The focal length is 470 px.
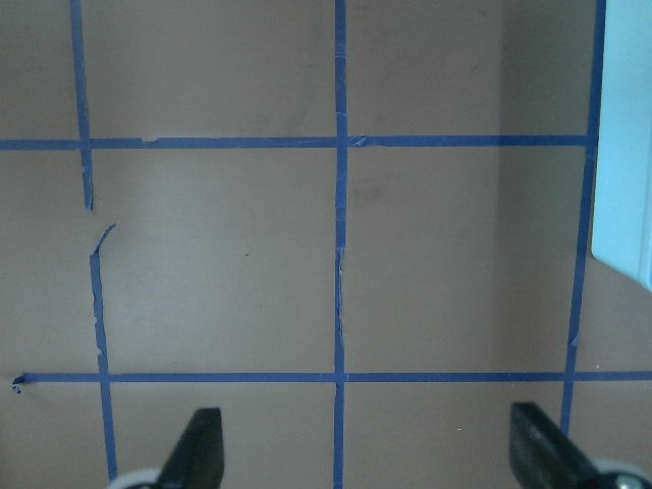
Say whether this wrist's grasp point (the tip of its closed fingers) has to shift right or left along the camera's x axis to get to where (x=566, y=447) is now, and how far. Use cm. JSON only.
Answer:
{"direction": "right", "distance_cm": 4.7}

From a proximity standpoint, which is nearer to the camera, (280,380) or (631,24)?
(631,24)

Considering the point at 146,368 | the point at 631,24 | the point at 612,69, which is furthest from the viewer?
the point at 146,368

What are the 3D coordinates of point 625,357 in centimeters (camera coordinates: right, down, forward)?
(30.8, 11.7, 49.0)

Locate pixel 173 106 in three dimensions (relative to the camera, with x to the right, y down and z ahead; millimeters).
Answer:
(-145, -130, 445)

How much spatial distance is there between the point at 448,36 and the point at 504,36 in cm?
5.1

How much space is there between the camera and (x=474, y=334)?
1.595ft

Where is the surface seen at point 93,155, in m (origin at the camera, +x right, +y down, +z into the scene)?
(-0.225, -0.086, 0.454)

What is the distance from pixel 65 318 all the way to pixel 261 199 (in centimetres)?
23.7

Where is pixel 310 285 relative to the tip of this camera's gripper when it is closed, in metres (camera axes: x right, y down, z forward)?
(-0.030, -0.016, 0.317)

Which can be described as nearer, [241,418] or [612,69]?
[612,69]

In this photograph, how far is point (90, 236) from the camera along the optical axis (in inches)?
18.45

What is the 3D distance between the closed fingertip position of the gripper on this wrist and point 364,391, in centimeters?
35.3

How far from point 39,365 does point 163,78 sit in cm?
32.3

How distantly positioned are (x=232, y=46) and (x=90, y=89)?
0.460ft

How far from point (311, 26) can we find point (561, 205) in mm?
292

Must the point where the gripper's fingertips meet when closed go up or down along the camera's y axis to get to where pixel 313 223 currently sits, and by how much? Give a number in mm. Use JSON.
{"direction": "up", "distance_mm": 78}

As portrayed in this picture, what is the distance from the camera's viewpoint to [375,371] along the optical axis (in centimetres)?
49.4

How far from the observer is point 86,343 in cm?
49.0

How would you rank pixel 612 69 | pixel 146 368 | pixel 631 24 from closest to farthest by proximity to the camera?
1. pixel 631 24
2. pixel 612 69
3. pixel 146 368

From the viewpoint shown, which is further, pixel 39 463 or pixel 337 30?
pixel 39 463

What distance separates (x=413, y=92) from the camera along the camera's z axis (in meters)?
0.442

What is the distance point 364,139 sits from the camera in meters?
0.450

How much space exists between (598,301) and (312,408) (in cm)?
31.4

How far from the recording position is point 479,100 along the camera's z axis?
1.454 ft

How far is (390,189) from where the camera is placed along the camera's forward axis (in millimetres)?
459

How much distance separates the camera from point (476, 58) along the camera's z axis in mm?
436
